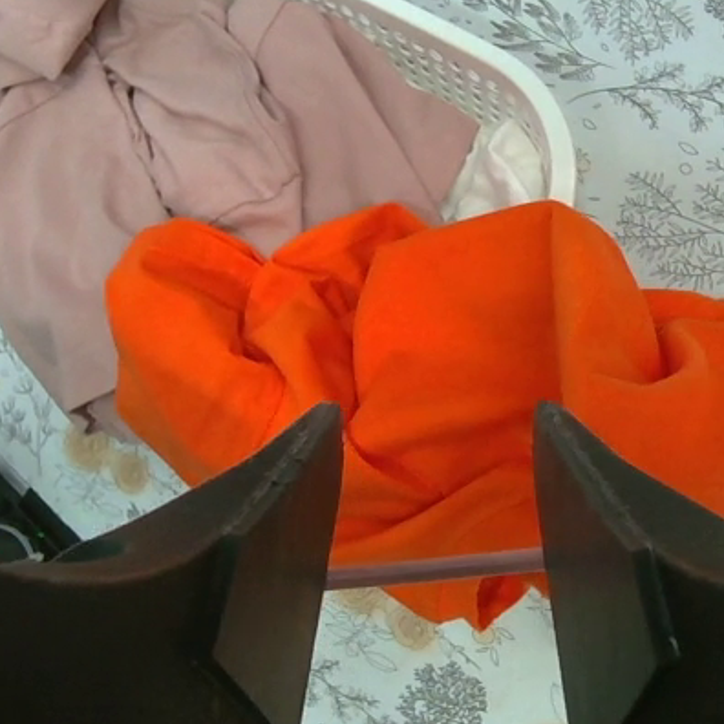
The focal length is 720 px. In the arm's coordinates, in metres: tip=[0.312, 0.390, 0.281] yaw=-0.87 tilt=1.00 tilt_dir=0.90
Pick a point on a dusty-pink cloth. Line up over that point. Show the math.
Dusty-pink cloth: at (136, 95)
Where the gripper would land: (581, 406)
Offset right in the picture ≈ -0.234 m
Offset up in the picture ≈ 0.171 m
Picture right, in the arm's axes = (cos(yaw), sin(yaw)) = (cos(-0.87), sin(-0.87)) = (0.645, -0.764)
Picture up, in the arm's axes = (-sin(yaw), cos(yaw)) = (0.764, 0.645)
Move = offset right × picture right + offset up × picture up = -0.234 × (0.645, -0.764) + 0.171 × (0.764, 0.645) = (-0.020, 0.289) m
Target = tip + move = (0.312, 0.390) + (-0.020, 0.289) = (0.292, 0.679) m
Distance to move = √((-0.020)² + 0.289²) = 0.290 m
Lined up to begin with (within 0.02 m)? 0.290 ≥ 0.02, so no
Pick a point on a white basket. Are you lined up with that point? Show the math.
White basket: at (448, 63)
Where the gripper would land: (581, 406)
Offset right in the picture ≈ -0.055 m
Offset up in the picture ≈ 0.171 m
Picture right, in the arm's axes = (cos(yaw), sin(yaw)) = (cos(-0.87), sin(-0.87)) = (0.645, -0.764)
Picture up, in the arm's axes = (-sin(yaw), cos(yaw)) = (0.764, 0.645)
Move = offset right × picture right + offset up × picture up = -0.055 × (0.645, -0.764) + 0.171 × (0.764, 0.645) = (0.095, 0.152) m
Target = tip + move = (0.312, 0.390) + (0.095, 0.152) = (0.407, 0.542) m
Distance to move = √(0.095² + 0.152²) = 0.179 m
Lined up (within 0.02 m)? 0.179 ≥ 0.02, so no
